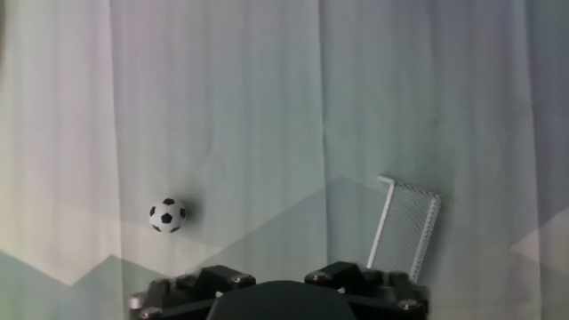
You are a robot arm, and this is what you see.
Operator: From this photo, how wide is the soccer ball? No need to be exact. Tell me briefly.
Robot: Maybe 3 cm.
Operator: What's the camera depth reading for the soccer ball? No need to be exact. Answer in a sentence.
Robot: It's about 39 cm away.
